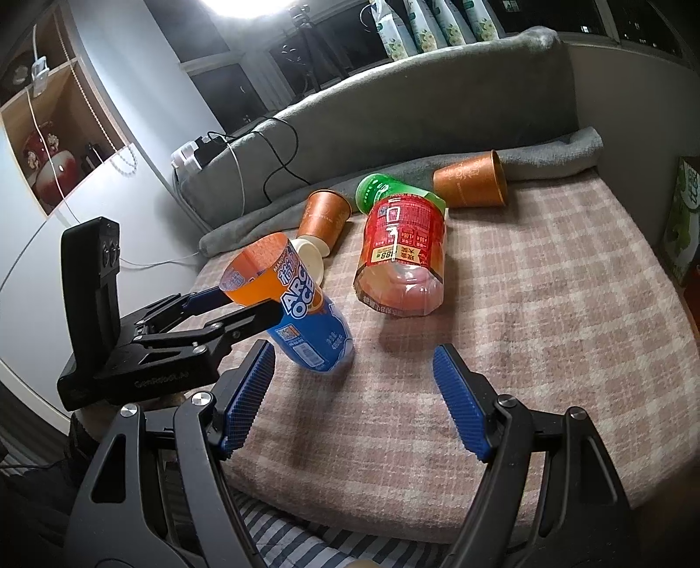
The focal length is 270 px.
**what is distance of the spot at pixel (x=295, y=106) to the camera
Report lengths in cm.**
Estimated at 38.1 cm.

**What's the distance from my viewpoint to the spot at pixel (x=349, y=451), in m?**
It's about 0.183 m away.

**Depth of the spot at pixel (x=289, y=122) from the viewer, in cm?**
Roughly 38.9 cm from the viewpoint.

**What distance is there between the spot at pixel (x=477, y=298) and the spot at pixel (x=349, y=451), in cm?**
It's about 17.4 cm.

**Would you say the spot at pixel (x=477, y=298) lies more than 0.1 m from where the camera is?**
yes

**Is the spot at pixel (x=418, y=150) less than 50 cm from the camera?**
yes

